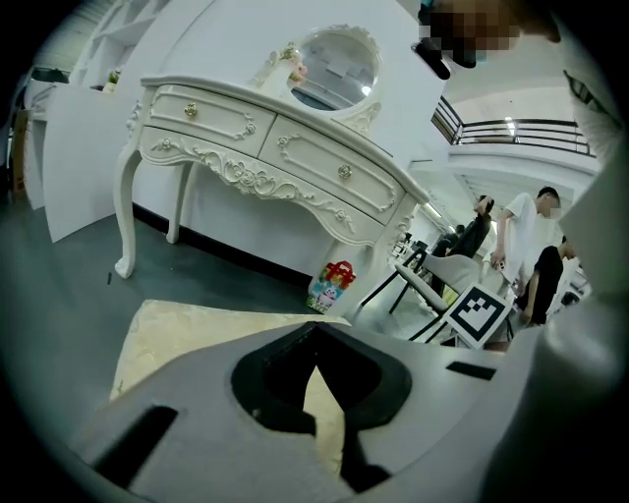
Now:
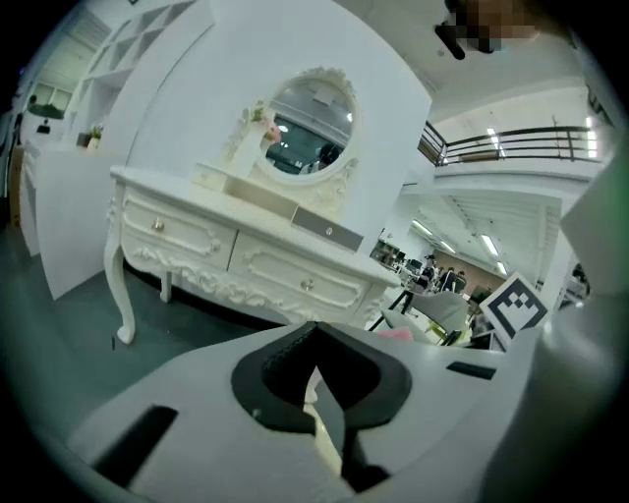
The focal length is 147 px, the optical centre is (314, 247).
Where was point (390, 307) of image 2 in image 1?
[404, 264]
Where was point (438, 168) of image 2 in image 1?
[453, 146]
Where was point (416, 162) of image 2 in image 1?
[431, 137]
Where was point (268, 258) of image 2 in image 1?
[305, 143]
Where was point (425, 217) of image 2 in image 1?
[435, 198]
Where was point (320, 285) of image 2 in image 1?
[357, 177]
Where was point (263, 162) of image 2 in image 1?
[290, 96]
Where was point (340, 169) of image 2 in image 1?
[364, 110]
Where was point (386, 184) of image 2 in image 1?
[407, 133]
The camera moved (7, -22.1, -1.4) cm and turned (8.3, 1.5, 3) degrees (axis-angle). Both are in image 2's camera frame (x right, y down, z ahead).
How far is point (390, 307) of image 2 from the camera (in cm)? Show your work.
Same point in image 1: (404, 264)
Lens distortion: too large to triangulate
Depth: about 100.6 cm
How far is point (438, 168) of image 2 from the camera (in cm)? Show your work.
Same point in image 1: (453, 146)
Lens distortion: too large to triangulate
Depth: about 222.0 cm
